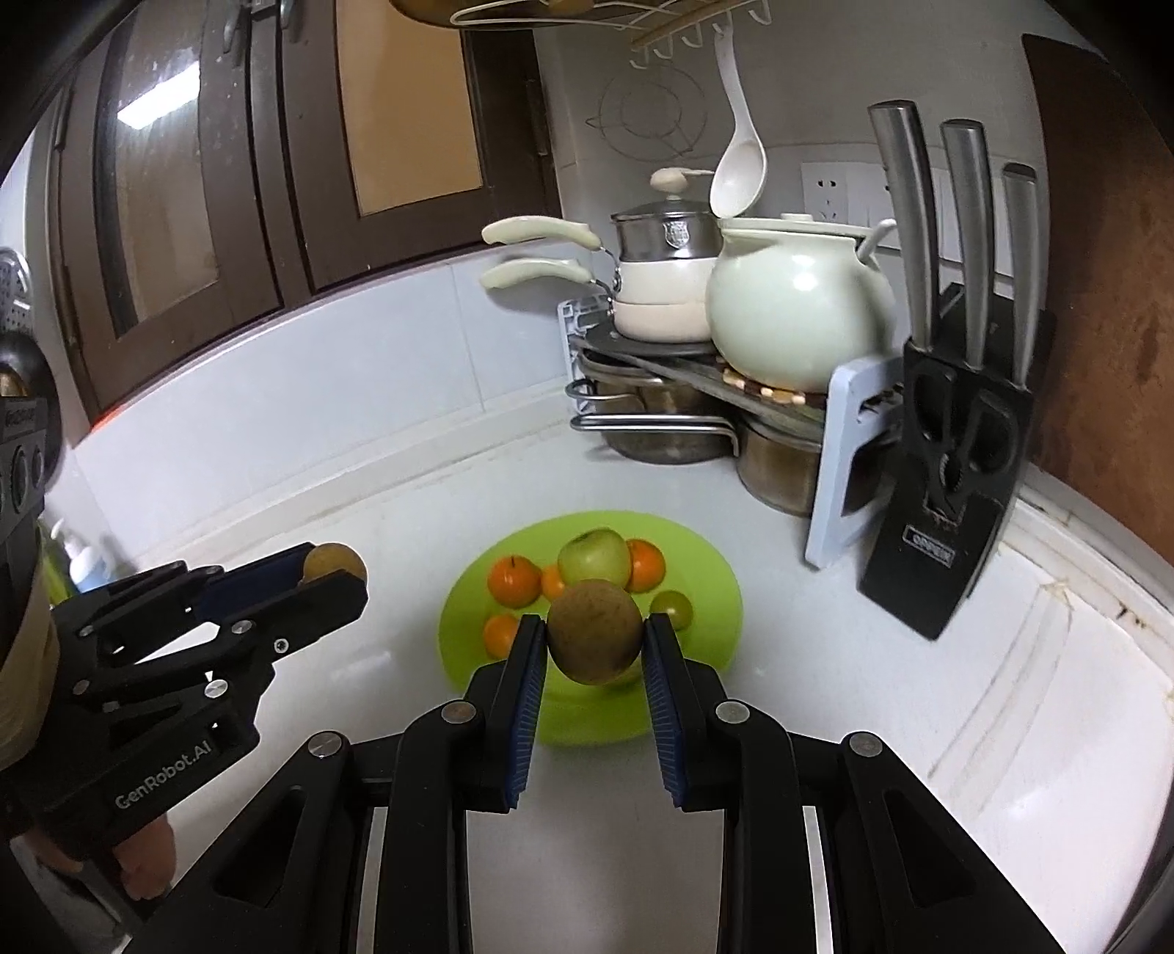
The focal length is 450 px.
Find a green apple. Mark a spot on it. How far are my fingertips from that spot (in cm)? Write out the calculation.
Where the fingertips would meet: at (597, 628), depth: about 12.9 cm
Green apple: at (596, 555), depth: about 29.2 cm
Ahead = object depth - fingertip depth = 29.2 - 12.9 = 16.3 cm
Right of the fingertips: about 0.1 cm
Down from the fingertips: about -0.3 cm
Distance = sqrt(ahead^2 + right^2 + down^2) = sqrt(16.3^2 + 0.1^2 + (-0.3)^2) = 16.3 cm
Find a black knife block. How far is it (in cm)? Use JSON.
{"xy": [931, 551], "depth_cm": 24.1}
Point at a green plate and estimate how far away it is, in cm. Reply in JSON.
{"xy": [577, 713], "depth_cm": 25.4}
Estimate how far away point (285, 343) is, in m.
0.410
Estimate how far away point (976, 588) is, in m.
0.278
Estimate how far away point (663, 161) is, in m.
0.423
